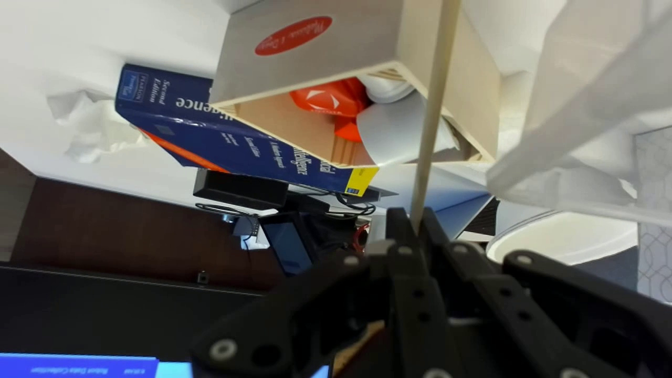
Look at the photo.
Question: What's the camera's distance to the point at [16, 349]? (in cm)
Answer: 116.1

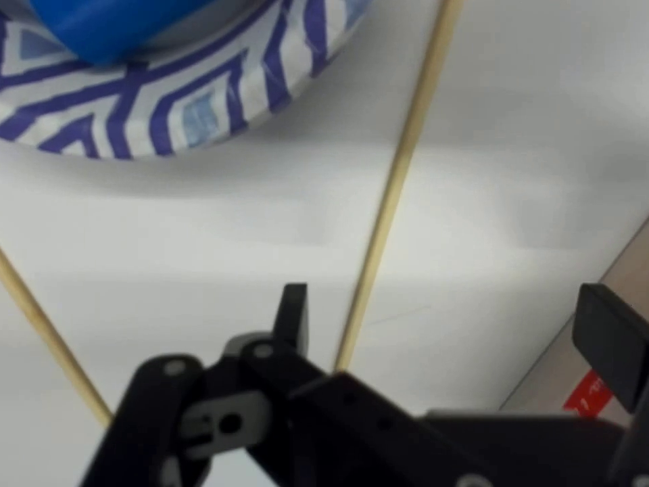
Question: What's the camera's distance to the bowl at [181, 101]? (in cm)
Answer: 13.1

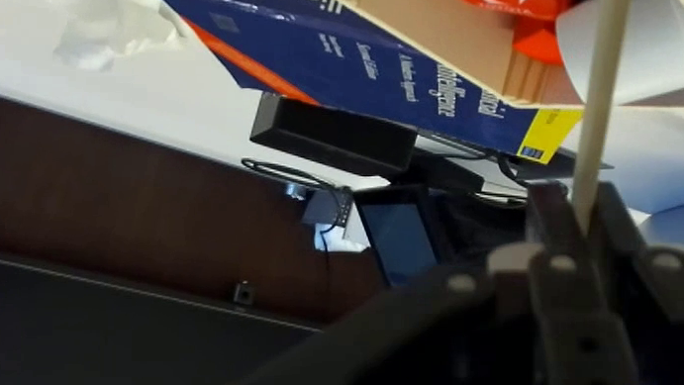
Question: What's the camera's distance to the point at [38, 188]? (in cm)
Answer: 158.4

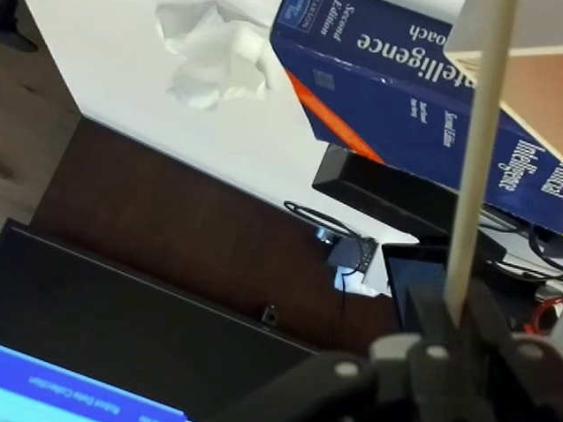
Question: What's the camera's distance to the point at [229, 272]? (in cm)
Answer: 166.6

